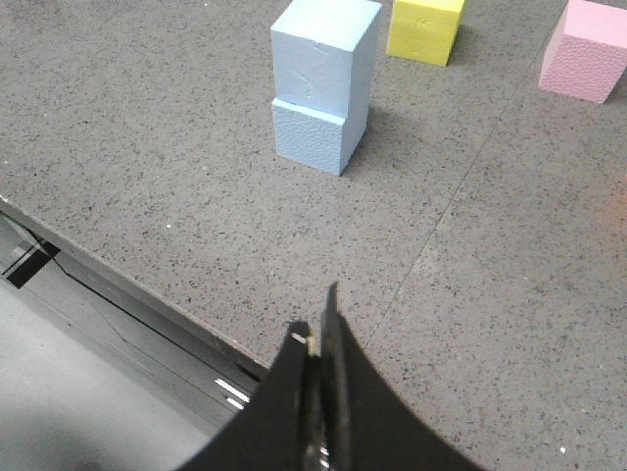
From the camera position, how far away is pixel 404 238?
371 millimetres

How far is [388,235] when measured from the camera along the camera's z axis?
1.224 feet

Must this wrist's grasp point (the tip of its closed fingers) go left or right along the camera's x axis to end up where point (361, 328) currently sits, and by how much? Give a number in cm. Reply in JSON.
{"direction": "right", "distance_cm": 3.1}

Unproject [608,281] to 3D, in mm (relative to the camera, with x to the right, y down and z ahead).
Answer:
(214, 41, 350)

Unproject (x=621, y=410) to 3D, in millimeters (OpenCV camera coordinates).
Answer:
(191, 115, 299)

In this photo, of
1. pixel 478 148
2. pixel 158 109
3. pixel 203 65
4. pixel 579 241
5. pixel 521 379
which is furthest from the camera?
pixel 203 65

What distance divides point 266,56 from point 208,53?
2.40 inches

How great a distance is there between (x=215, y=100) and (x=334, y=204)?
165 mm

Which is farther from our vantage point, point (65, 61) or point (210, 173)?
point (65, 61)

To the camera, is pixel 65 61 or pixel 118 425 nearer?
pixel 65 61

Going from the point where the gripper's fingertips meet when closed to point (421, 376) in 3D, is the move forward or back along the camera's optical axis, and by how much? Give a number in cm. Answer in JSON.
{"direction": "forward", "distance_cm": 19.5}

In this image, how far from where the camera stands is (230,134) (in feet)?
1.43

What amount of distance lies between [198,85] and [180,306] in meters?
0.23

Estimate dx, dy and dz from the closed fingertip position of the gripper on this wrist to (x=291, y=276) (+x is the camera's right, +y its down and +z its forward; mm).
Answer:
(-17, 6, 237)

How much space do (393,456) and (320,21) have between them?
12.49 inches

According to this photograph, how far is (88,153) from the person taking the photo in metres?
0.42

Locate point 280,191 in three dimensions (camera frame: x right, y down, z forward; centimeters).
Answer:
(-2.5, -2.7, 39.8)

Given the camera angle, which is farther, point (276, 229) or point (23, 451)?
point (23, 451)

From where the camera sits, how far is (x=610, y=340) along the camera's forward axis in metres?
0.33

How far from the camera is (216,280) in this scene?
352mm

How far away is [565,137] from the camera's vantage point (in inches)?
16.99

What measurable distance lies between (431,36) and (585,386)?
0.33 meters

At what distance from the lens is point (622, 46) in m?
0.41

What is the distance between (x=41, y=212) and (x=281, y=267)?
19.9 cm

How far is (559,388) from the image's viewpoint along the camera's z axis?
1.008 feet

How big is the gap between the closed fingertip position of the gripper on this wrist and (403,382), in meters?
0.21

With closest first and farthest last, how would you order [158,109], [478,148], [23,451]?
1. [478,148]
2. [158,109]
3. [23,451]
